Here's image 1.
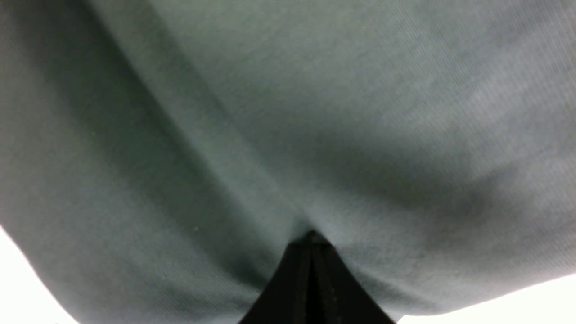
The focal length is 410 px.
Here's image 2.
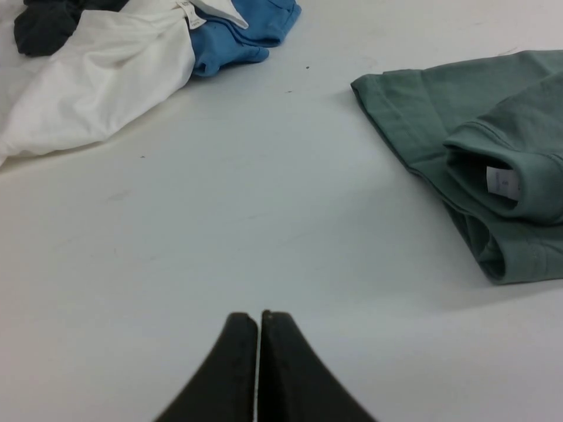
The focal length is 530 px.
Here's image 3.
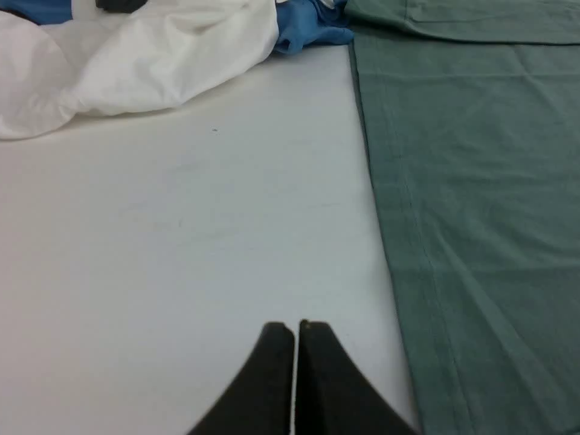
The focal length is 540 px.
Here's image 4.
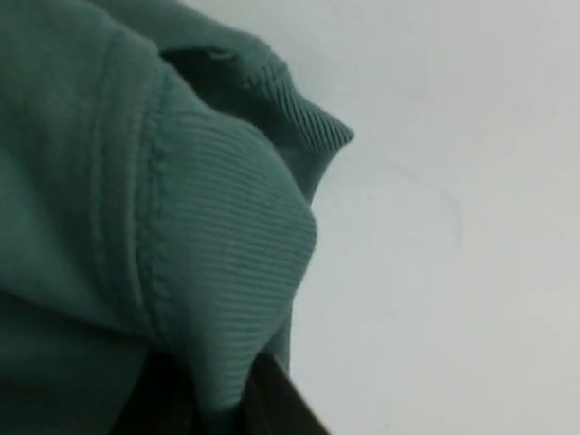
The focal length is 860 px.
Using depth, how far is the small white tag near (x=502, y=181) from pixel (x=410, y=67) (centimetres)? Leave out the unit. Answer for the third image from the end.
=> 22.5
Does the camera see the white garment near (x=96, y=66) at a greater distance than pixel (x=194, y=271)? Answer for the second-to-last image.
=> yes
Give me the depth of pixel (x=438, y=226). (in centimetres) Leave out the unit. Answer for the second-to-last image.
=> 31.5
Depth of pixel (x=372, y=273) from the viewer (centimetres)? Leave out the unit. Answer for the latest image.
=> 18.8
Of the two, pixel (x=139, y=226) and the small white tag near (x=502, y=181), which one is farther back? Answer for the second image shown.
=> pixel (x=139, y=226)
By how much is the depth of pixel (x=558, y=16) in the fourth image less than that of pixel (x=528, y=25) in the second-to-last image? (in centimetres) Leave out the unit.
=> 34.3
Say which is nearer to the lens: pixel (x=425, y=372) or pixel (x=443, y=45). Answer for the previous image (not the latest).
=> pixel (x=425, y=372)
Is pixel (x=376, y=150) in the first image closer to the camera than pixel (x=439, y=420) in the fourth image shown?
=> yes
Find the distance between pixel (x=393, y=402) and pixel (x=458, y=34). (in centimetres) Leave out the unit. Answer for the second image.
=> 39.3
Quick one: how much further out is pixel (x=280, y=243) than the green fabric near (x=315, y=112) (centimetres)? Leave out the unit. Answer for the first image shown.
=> 2.1
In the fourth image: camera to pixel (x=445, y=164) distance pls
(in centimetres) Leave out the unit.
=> 17.9
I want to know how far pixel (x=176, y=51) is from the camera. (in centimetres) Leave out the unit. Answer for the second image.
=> 46.5
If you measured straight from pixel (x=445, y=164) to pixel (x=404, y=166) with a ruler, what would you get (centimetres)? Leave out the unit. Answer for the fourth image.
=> 0.8
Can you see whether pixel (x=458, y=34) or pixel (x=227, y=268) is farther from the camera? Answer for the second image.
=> pixel (x=458, y=34)
